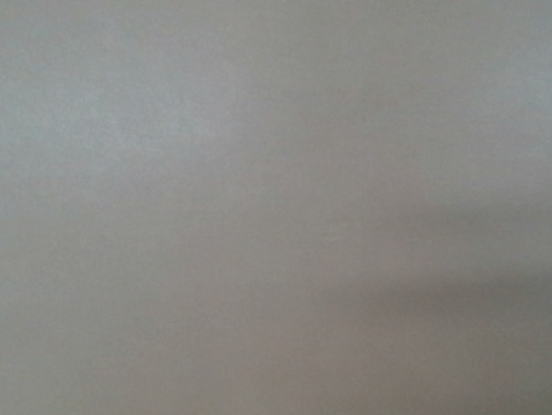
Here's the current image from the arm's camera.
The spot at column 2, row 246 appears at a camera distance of 63.2 centimetres.
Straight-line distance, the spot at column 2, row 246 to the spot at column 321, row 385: 39.7 centimetres.
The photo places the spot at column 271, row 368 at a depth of 62.9 centimetres.
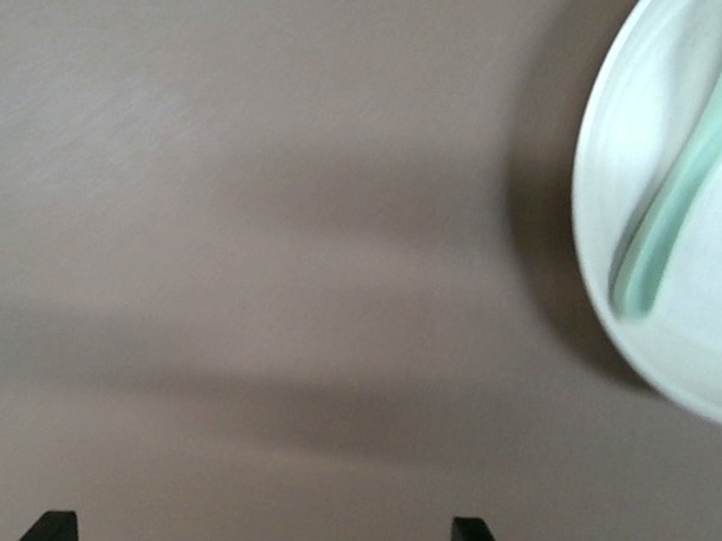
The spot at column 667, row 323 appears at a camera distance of 26.5 centimetres.
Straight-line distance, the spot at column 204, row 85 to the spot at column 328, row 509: 18.0 centimetres.
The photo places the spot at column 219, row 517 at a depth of 26.1 centimetres.
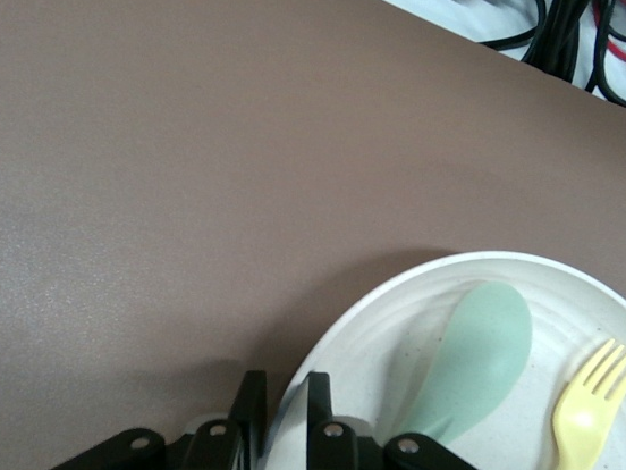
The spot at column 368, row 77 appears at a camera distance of 20.8 centimetres.
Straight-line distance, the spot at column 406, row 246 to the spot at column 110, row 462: 13.8 centimetres.
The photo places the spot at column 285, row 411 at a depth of 15.5 centimetres.
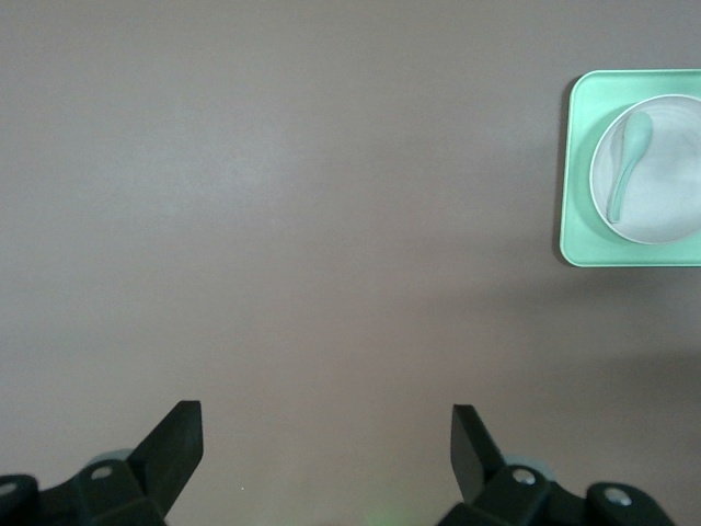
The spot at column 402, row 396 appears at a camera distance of 65.0 centimetres.
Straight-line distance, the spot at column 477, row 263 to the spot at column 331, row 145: 26.9 centimetres.
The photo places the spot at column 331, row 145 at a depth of 59.4 centimetres.
